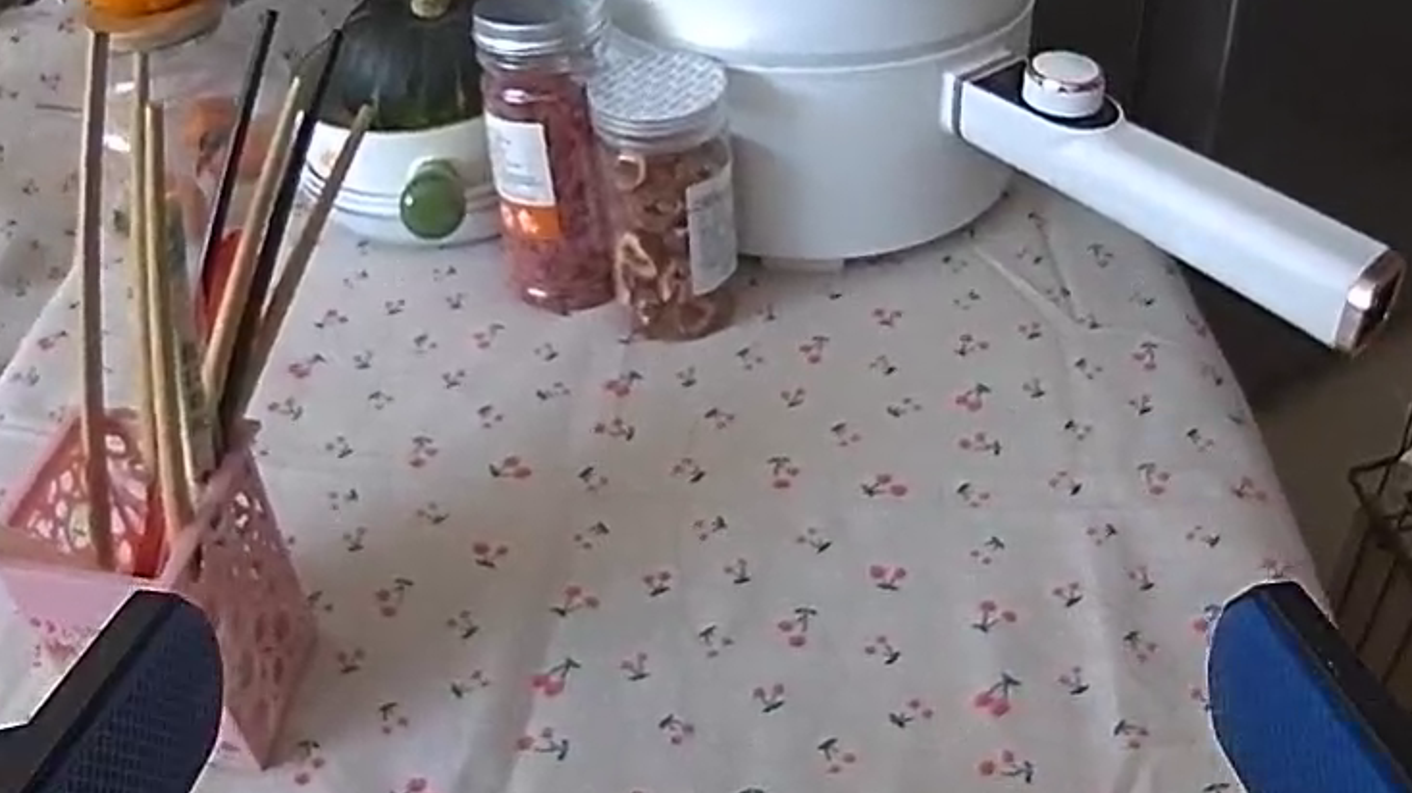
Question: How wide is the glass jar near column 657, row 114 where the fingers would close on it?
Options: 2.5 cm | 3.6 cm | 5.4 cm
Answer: 5.4 cm

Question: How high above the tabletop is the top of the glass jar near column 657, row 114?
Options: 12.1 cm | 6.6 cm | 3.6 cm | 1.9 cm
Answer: 12.1 cm

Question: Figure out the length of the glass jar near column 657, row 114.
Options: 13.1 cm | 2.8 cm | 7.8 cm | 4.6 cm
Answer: 13.1 cm

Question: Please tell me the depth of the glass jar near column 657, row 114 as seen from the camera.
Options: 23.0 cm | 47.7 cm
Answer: 47.7 cm

